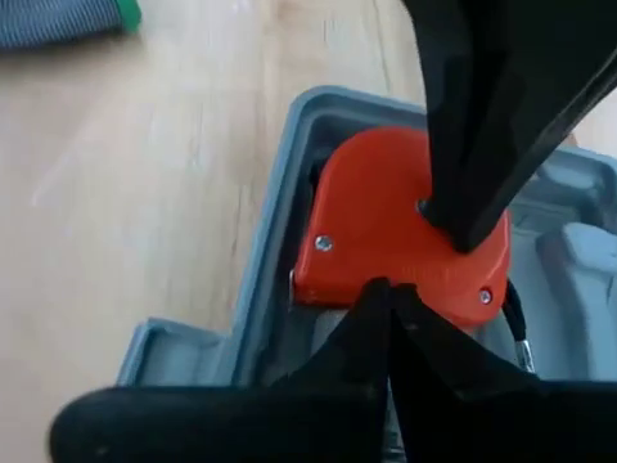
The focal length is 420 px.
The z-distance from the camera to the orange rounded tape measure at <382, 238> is 115 mm.
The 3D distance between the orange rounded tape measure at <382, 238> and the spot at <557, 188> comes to 73 mm.
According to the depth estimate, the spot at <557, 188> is 138 mm from the camera.
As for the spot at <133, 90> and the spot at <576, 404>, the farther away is the spot at <133, 90>.
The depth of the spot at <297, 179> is 127 mm.
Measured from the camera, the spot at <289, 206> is 123 mm away.
